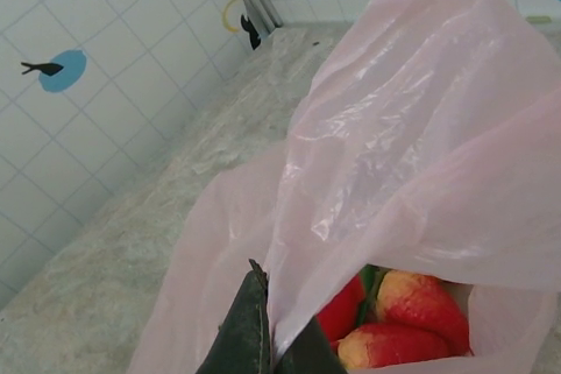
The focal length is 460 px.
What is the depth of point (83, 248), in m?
0.69
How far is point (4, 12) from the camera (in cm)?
66.5
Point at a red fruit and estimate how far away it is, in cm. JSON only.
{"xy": [376, 345], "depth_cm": 30.0}
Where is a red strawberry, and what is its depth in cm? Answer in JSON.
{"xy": [338, 318], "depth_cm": 34.6}
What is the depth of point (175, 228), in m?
0.61
